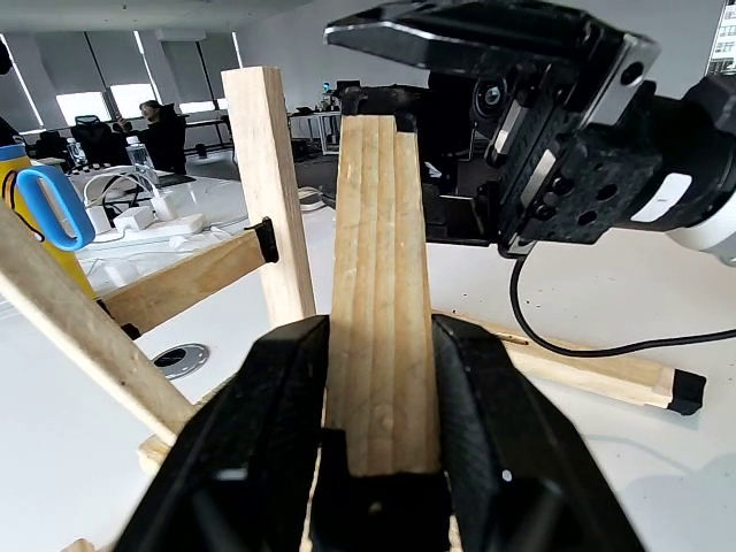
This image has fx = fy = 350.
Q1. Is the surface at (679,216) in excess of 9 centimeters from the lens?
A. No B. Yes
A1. B

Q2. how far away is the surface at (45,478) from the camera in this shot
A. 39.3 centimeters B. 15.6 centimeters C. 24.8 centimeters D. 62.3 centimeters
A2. C

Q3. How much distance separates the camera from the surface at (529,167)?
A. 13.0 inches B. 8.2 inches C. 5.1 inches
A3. C

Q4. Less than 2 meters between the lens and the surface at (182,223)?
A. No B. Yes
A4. B

